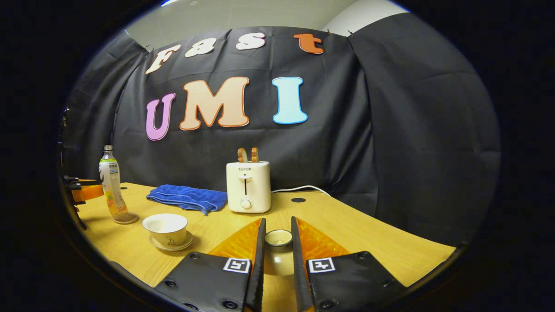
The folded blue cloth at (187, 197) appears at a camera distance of 451 mm.
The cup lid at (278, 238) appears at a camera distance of 112 mm.
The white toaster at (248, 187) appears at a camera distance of 425 mm.
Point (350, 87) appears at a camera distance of 754 mm.
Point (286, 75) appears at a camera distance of 760 mm.
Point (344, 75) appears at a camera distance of 740 mm.
